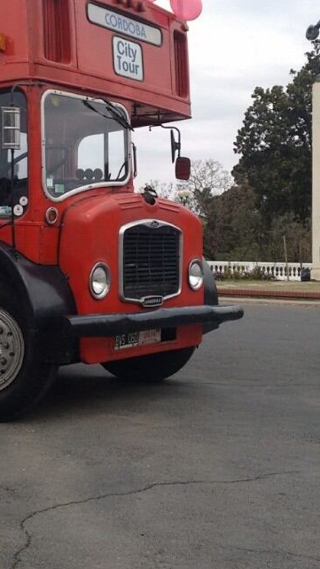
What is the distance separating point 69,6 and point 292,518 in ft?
14.7

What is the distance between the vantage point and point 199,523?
476 cm

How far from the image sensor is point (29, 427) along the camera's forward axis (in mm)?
6953

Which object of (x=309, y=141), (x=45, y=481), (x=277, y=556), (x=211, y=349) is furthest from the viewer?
(x=309, y=141)

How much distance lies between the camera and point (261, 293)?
25.0 metres

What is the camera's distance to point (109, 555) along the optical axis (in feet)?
14.0

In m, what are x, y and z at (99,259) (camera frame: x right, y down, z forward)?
(-0.44, -0.19, 7.20)

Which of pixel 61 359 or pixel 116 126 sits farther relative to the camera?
pixel 116 126

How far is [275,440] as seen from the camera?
6.65 meters

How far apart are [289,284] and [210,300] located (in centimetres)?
2147

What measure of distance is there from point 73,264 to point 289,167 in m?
42.3

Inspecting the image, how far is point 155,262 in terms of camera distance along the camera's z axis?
7879 millimetres

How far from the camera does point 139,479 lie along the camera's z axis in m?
5.54

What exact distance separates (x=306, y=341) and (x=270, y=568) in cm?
913

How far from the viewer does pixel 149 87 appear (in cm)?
863

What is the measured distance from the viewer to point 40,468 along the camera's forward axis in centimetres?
575

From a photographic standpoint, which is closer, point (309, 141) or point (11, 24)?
point (11, 24)

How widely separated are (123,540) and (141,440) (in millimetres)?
2068

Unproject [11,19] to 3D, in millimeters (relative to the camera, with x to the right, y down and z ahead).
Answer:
(-1131, -2010, 7260)

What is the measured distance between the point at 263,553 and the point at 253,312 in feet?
49.4

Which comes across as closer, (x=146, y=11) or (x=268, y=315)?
(x=146, y=11)

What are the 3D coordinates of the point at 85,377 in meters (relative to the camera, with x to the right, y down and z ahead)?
(-0.73, 0.90, 9.68)

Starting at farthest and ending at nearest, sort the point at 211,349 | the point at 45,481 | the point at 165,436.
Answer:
the point at 211,349 > the point at 165,436 > the point at 45,481
